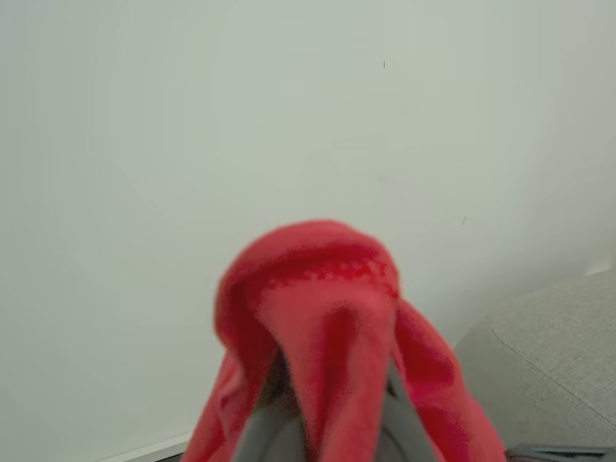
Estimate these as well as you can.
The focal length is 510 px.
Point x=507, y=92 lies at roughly 800 mm from the camera.
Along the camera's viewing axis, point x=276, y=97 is 644 mm out.
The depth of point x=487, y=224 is 892 mm.
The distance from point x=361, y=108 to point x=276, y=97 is 127 mm.
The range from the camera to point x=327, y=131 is 691 mm.
